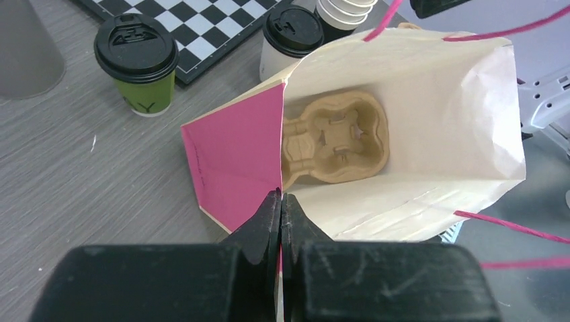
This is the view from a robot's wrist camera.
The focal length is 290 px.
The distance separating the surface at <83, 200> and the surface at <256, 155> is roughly 305 millimetres.
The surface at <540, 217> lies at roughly 562 millimetres from the camera.
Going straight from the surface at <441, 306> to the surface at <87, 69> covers 522 millimetres.
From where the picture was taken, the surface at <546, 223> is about 561 millimetres away.
